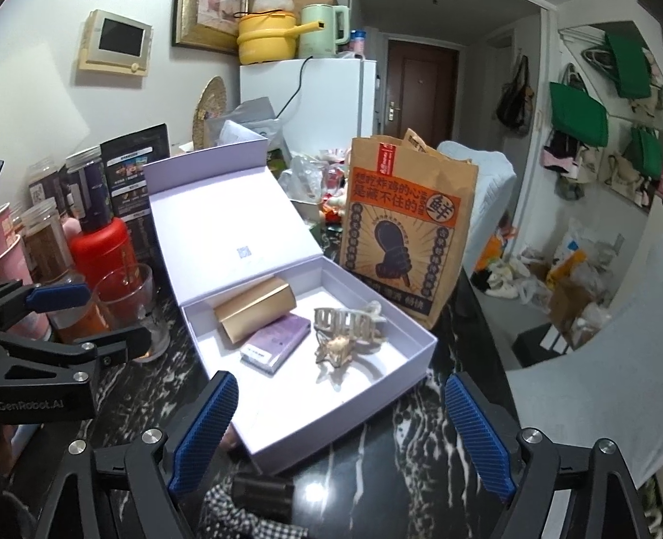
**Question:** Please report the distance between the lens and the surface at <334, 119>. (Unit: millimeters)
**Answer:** The surface at <334, 119> sits about 981 millimeters away.

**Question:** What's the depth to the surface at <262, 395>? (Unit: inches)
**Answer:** It's about 11.6 inches away.

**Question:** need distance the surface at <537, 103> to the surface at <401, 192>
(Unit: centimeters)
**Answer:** That's roughly 178.9 centimeters.

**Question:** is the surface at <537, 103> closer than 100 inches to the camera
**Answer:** yep

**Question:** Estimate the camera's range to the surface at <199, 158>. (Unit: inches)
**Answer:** 17.0 inches, roughly.

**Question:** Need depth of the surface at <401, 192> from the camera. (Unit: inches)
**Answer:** Around 13.0 inches.

